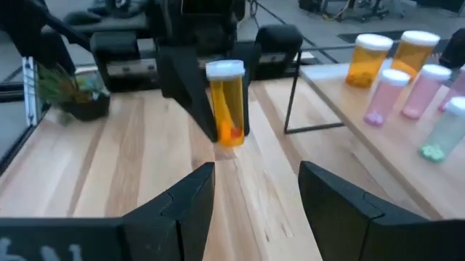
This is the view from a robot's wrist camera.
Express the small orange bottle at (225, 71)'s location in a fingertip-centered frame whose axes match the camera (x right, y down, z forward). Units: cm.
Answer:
(-1.7, -5.8, 4.4)
